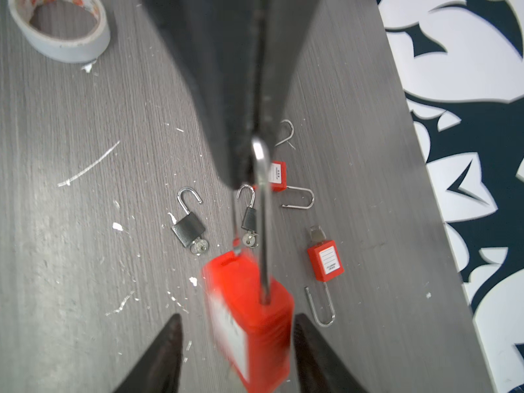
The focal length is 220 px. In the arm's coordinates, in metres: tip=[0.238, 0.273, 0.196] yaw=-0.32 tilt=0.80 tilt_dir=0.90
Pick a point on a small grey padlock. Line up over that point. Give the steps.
Small grey padlock: at (190, 228)
Going straight down, the gripper lands at: (237, 324)
Error right in the image: about -0.001 m
Error up in the image: about 0.062 m
Image right, in the arm's axes = (cos(yaw), sin(yaw)) = (cos(-0.32), sin(-0.32)) = (0.949, -0.315)
Image up, in the arm's axes = (-sin(yaw), cos(yaw)) = (0.315, 0.949)
Move = error right * image right + error up * image up = -0.001 * (0.949, -0.315) + 0.062 * (0.315, 0.949) = (0.019, 0.059) m
New position = tip + move = (0.238, 0.273) + (0.019, 0.059) = (0.257, 0.332) m
Distance to move = sqrt(0.019^2 + 0.059^2) = 0.062 m
Lined up before moving (within 0.02 m)? 0.062 >= 0.02, so no
